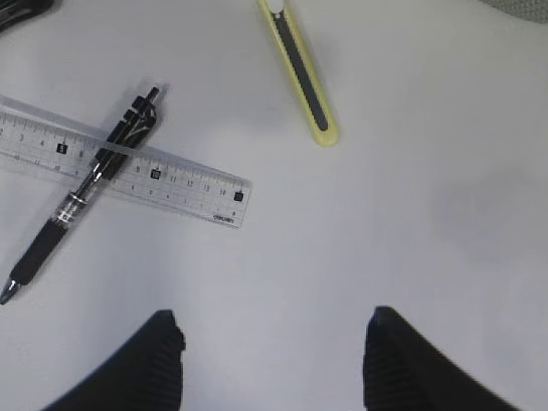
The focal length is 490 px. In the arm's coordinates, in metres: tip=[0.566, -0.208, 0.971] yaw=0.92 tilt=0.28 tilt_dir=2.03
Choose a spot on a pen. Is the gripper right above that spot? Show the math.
Pen: pixel (134, 128)
Going straight down, the gripper lands at: (227, 210)
Gap right in the image ≈ -0.051 m
Gap up in the image ≈ 0.048 m
Image right, in the arm's axes = (cos(yaw), sin(yaw)) = (cos(0.92), sin(0.92)) = (0.606, 0.796)
Image up, in the arm's axes = (-sin(yaw), cos(yaw)) = (-0.796, 0.606)
Move = gap right × image right + gap up × image up = -0.051 × (0.606, 0.796) + 0.048 × (-0.796, 0.606) = (-0.069, -0.012) m
New position = tip + move = (0.566, -0.208) + (-0.069, -0.012) = (0.497, -0.220) m
Length of the move = √((-0.069)² + (-0.012)²) = 0.070 m
Lined up (within 0.02 m)? 0.070 ≥ 0.02, so no
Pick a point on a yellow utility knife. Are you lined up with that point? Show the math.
Yellow utility knife: pixel (279, 17)
Going straight down, the gripper lands at: (227, 210)
Gap right in the image ≈ 0.031 m
Gap up in the image ≈ 0.110 m
Image right, in the arm's axes = (cos(yaw), sin(yaw)) = (cos(0.92), sin(0.92)) = (0.606, 0.796)
Image up, in the arm's axes = (-sin(yaw), cos(yaw)) = (-0.796, 0.606)
Move = gap right × image right + gap up × image up = 0.031 × (0.606, 0.796) + 0.110 × (-0.796, 0.606) = (-0.069, 0.091) m
New position = tip + move = (0.566, -0.208) + (-0.069, 0.091) = (0.497, -0.117) m
Length of the move = √((-0.069)² + 0.091²) = 0.114 m
Lined up (within 0.02 m)? 0.114 ≥ 0.02, so no
